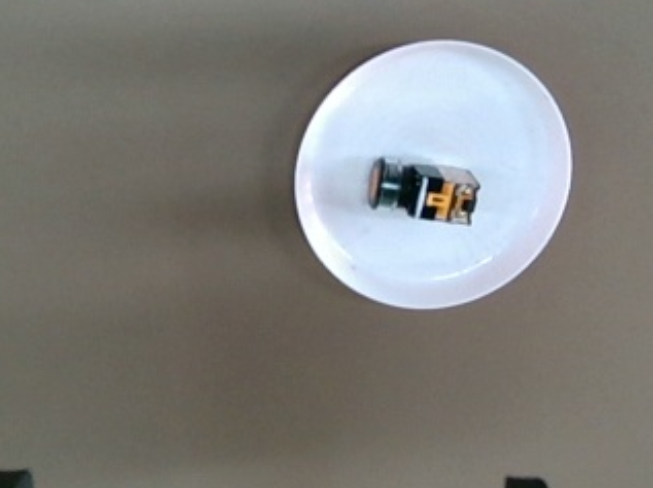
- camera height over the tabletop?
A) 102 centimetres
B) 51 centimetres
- B
